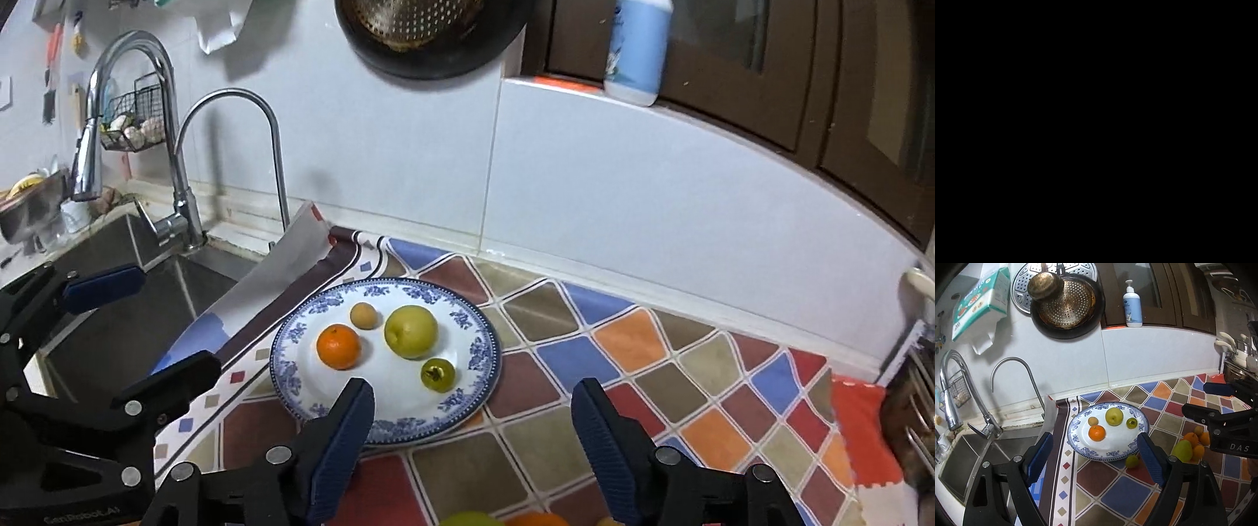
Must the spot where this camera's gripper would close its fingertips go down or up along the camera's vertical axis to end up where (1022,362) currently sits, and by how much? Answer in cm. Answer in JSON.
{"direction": "up", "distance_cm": 13.3}

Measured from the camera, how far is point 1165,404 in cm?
37.7

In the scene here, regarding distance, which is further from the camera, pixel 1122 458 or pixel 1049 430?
pixel 1049 430

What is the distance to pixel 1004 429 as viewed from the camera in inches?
16.48

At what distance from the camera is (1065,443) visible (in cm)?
31.0

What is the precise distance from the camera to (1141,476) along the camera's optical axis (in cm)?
20.0

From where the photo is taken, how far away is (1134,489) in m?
0.179

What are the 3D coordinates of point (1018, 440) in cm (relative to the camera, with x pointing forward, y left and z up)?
(36.7, 27.2, -14.3)

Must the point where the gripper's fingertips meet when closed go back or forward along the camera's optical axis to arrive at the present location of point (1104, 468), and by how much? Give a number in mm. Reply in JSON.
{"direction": "forward", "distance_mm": 103}

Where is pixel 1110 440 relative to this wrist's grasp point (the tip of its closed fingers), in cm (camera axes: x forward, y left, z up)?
(16.7, -3.9, -6.3)

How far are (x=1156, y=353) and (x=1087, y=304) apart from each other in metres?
0.303

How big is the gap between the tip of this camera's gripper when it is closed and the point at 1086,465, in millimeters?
160

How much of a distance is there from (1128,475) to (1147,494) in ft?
0.194

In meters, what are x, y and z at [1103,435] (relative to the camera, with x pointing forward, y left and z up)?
(0.293, -0.021, -0.086)

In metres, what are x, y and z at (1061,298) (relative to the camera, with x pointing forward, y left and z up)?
(0.248, 0.094, 0.281)

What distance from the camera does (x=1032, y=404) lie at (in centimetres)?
44.9

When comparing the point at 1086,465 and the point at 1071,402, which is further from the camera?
the point at 1071,402

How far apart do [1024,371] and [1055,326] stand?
202 mm

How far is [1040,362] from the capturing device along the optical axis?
38.2 centimetres

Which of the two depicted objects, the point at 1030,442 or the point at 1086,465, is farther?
the point at 1030,442

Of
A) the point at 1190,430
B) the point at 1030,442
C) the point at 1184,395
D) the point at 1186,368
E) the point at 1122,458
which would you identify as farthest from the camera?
the point at 1186,368

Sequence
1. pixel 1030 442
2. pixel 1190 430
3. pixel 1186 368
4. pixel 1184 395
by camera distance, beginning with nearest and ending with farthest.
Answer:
1. pixel 1190 430
2. pixel 1030 442
3. pixel 1184 395
4. pixel 1186 368

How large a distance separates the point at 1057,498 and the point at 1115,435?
0.207 m

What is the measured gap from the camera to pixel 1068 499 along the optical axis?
0.178 metres

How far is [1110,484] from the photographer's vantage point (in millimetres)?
199

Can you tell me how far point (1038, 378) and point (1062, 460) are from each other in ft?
0.966

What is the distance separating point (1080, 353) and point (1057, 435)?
26.7 cm
